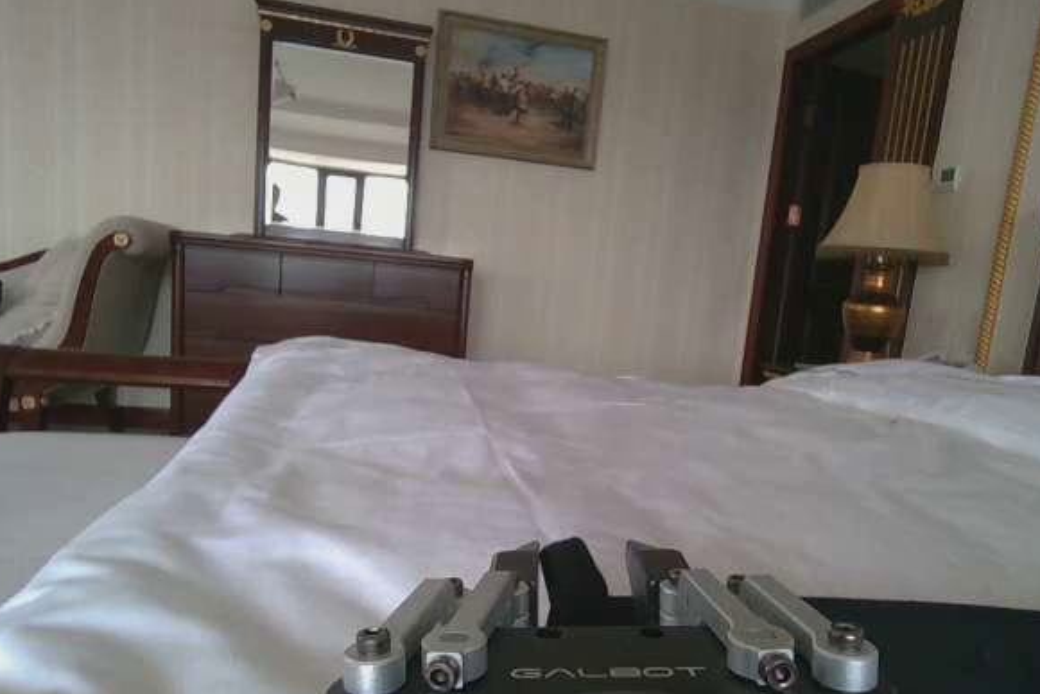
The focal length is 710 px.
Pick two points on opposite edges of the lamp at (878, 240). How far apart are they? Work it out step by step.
Physical span: about 65.8 cm
Endpoints: (863, 165), (899, 340)
Apparent span = sqrt((899 - 863)^2 + (340 - 165)^2) = 179 px
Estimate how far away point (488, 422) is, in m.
0.802
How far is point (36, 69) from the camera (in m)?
2.881
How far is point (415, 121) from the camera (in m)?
3.217
